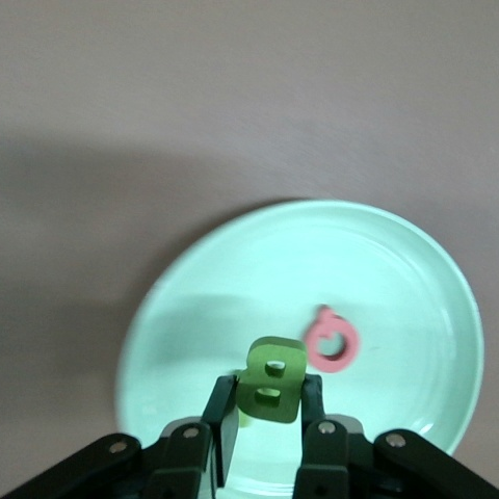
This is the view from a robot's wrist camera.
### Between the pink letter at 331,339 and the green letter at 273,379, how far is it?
Around 8.9 cm, point to point.

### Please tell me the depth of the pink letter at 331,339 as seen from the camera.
23.0 cm.

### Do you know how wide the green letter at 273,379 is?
Best guess: 2.5 cm.

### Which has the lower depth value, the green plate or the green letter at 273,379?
The green letter is nearer the lens.

